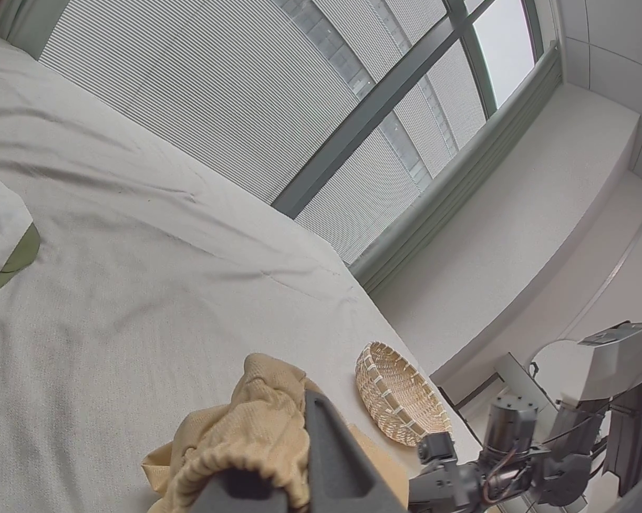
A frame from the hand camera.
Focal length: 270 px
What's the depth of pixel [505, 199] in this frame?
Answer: Approx. 178.7 centimetres.
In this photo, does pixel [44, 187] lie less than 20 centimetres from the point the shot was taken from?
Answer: No.
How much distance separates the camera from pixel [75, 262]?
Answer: Approx. 25.8 centimetres.
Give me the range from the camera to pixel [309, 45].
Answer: Approx. 104.2 centimetres.
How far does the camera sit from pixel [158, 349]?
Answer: Approx. 27.8 centimetres.
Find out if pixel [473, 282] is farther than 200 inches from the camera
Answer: No.
